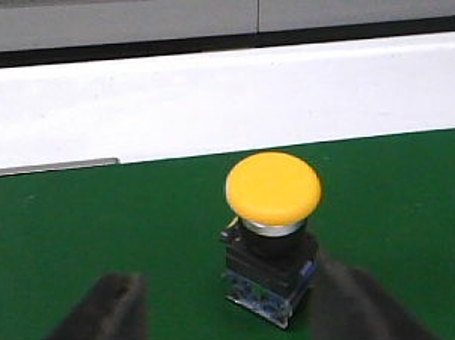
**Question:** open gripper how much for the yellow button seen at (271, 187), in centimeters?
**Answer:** 3.7 centimeters

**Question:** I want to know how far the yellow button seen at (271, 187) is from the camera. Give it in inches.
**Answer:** 11.6 inches

